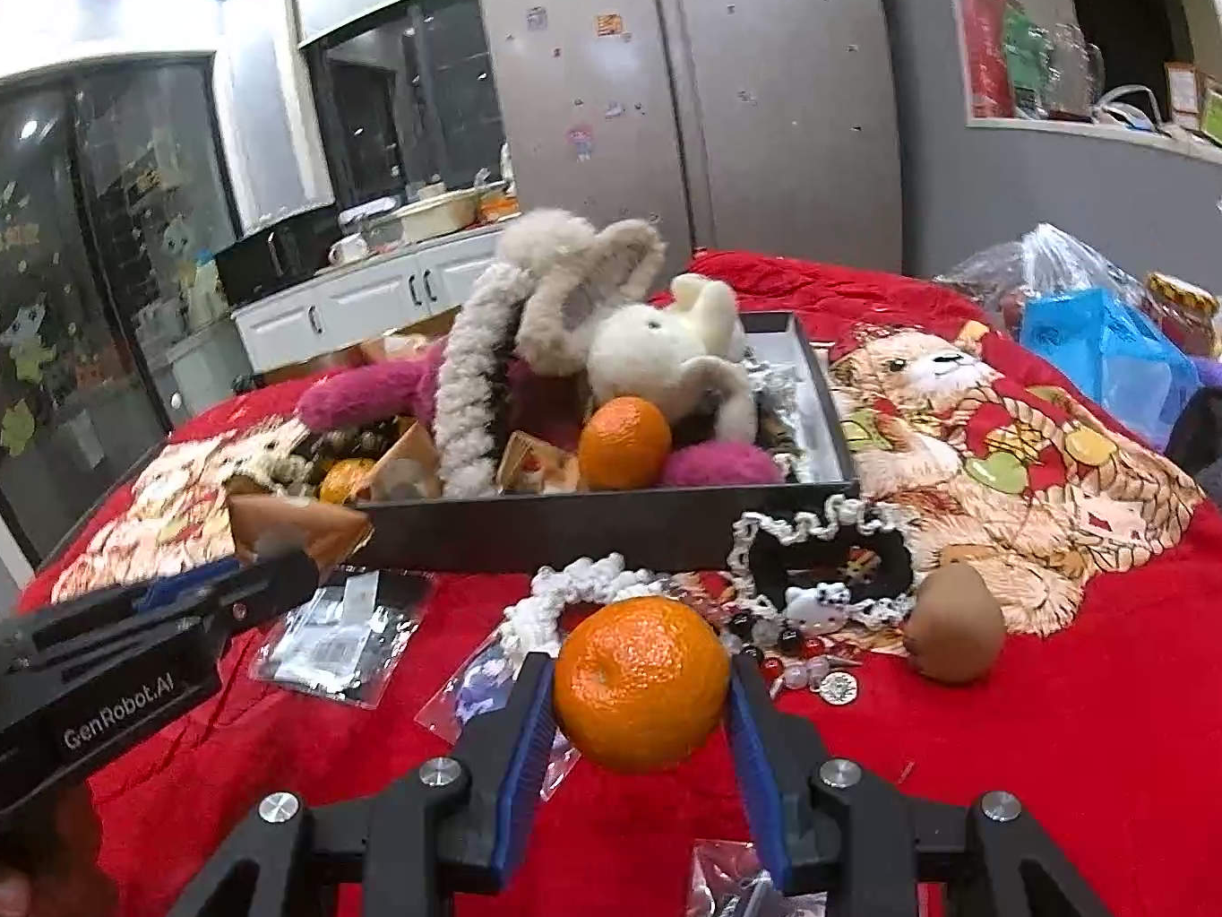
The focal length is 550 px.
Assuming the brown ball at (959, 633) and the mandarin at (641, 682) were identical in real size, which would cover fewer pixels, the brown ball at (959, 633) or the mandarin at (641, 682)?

the brown ball

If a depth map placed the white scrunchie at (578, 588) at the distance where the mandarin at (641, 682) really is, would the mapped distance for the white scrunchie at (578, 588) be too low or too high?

too low

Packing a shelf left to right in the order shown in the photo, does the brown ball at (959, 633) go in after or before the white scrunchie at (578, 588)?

after

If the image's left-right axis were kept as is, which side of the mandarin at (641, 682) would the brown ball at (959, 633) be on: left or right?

right

